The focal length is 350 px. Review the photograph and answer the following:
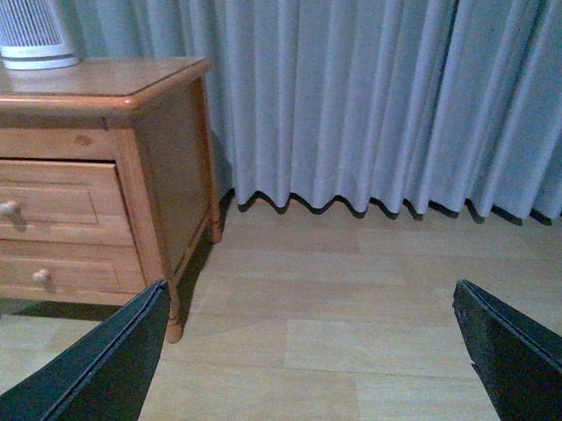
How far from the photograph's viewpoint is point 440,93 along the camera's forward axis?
2.984 ft

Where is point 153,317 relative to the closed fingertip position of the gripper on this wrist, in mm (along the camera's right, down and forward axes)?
(-40, 4, -12)

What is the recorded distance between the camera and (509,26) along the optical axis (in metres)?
0.817

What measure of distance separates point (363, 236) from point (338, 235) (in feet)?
0.247

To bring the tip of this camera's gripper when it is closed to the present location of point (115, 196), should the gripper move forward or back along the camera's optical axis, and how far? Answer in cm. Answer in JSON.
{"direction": "forward", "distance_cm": 41.8}

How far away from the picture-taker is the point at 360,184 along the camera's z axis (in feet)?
3.579

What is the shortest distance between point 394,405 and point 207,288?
0.485 m

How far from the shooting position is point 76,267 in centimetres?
59.7

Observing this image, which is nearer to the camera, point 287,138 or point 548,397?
point 548,397

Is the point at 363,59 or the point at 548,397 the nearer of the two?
the point at 548,397

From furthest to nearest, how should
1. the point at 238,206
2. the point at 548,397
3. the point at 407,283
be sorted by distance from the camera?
the point at 238,206 > the point at 407,283 > the point at 548,397

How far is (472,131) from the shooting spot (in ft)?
3.192

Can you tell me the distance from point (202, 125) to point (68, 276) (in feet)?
1.380

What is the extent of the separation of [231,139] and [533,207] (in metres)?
0.997

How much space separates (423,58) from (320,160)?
0.379 meters

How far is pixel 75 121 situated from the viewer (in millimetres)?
463

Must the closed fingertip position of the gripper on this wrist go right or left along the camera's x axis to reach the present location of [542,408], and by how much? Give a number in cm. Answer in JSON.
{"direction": "right", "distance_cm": 4.6}

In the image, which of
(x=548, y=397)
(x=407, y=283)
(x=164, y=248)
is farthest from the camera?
(x=407, y=283)

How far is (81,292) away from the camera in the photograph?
62.6cm

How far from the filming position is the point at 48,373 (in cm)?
6.5

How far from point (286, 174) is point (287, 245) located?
0.222m

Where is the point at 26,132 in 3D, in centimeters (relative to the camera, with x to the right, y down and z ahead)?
(-35.1, -11.4, 47.8)

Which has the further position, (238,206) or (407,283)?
(238,206)

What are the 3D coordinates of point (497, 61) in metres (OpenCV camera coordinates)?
(0.536, -0.380, 0.859)

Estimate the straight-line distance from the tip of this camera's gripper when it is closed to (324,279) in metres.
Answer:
0.824

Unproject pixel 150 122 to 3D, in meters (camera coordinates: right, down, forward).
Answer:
(-0.194, -0.138, 0.518)

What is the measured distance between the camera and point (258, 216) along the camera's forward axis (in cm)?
115.5
